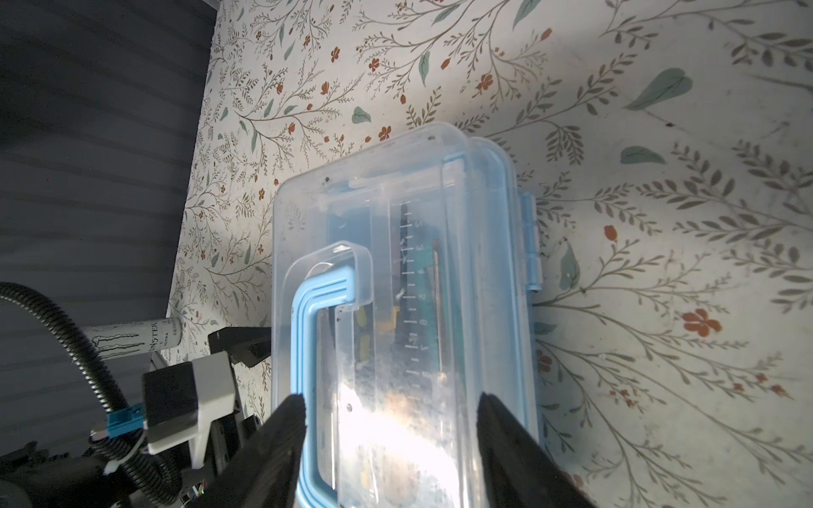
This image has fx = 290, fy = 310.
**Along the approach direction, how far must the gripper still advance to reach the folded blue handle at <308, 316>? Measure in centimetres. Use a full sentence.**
The gripper's remaining advance to be level with the folded blue handle at <308, 316> is 6.6 centimetres.

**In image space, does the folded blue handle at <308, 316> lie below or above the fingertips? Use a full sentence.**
In the picture, the folded blue handle at <308, 316> is above the fingertips.

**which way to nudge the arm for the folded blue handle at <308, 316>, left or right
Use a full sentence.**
In this image, the folded blue handle at <308, 316> sits on the gripper's left.

